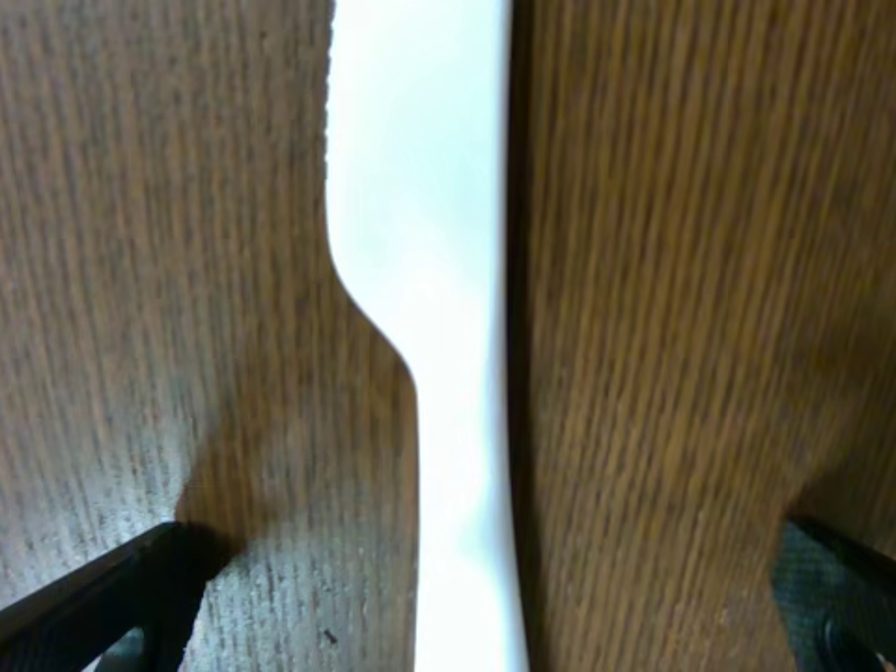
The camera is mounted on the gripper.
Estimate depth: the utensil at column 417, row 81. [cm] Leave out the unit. 7.4
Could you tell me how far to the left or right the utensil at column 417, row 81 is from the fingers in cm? left: 0.8
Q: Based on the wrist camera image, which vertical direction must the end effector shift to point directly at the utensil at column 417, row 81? up
